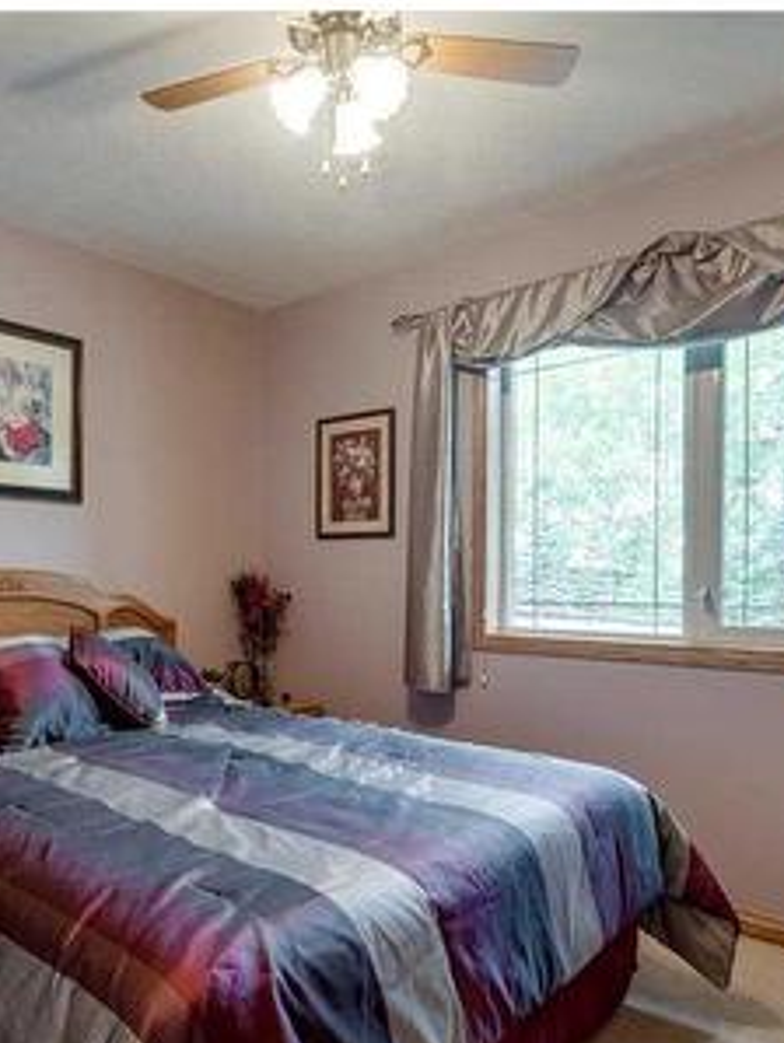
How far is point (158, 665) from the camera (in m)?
3.082
